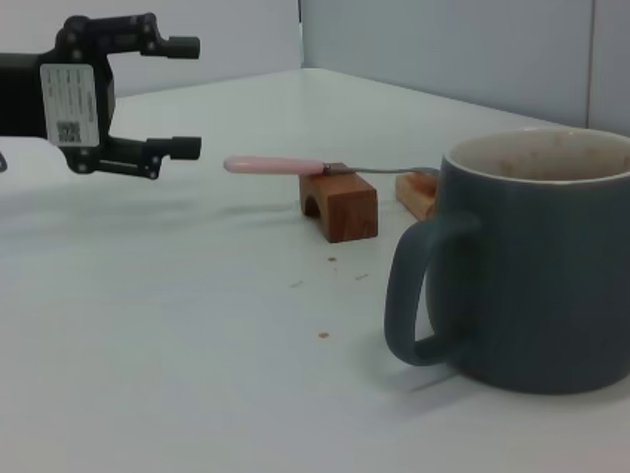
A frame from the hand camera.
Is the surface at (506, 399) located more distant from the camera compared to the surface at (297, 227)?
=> no
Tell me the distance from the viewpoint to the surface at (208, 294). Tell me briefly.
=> Depth: 46 cm.
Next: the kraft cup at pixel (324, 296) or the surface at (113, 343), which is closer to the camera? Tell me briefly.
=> No kraft cup in view, so I can't say.
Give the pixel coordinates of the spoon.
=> (292, 163)
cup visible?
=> yes
